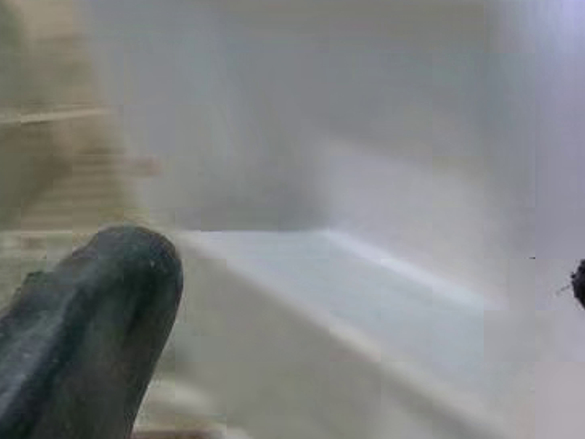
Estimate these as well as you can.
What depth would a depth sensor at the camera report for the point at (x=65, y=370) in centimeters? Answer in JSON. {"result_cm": 6.6}
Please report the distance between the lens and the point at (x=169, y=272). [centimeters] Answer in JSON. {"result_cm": 10.0}
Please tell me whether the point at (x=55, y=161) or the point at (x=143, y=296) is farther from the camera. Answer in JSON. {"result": "point at (x=55, y=161)"}
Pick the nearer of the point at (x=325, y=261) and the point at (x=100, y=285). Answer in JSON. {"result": "point at (x=100, y=285)"}
